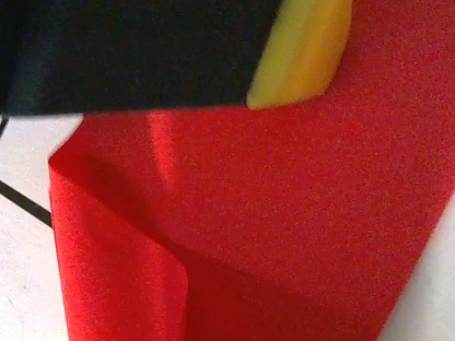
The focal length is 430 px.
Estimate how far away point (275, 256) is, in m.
0.10
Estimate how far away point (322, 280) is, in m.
0.09
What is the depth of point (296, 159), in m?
0.10
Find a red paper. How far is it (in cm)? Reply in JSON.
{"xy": [238, 242], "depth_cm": 10.0}
